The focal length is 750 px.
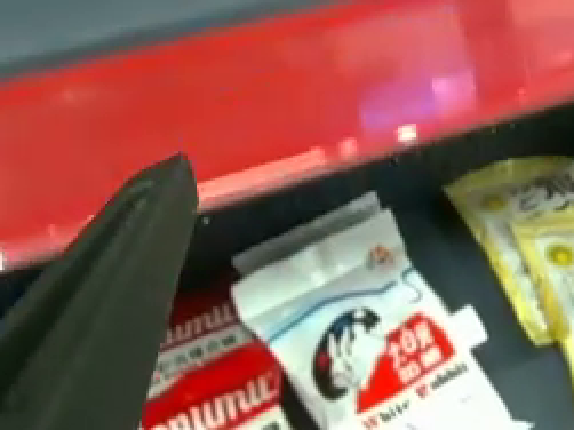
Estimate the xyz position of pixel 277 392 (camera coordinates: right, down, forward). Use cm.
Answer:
(-0.4, 12.9, 55.2)

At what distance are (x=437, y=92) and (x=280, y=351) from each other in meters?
0.38

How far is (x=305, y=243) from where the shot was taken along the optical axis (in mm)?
629

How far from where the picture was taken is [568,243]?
59.9 cm

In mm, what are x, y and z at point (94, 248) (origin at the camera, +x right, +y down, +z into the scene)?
(-25, 5, 109)

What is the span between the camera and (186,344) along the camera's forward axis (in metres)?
0.59

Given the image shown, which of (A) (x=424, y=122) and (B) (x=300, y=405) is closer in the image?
(A) (x=424, y=122)

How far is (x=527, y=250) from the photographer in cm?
60.0

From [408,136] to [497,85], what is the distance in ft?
0.10

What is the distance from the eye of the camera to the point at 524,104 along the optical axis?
20.2 centimetres

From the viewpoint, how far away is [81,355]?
92mm

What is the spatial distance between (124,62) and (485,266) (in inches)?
19.40

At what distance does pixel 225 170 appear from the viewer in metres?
0.19

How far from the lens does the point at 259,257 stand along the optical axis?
0.64m

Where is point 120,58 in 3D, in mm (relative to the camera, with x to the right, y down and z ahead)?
(-37, -36, 184)

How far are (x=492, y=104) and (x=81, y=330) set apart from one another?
0.14m

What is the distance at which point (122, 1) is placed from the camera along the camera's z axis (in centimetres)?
19.7

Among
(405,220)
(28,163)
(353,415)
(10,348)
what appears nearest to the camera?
(10,348)

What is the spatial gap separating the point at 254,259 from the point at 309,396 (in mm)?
145

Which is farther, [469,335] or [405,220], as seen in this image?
[405,220]

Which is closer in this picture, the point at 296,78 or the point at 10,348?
the point at 10,348

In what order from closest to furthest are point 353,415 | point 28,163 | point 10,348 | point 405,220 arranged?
point 10,348
point 28,163
point 353,415
point 405,220

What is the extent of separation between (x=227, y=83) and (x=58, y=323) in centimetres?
10.2
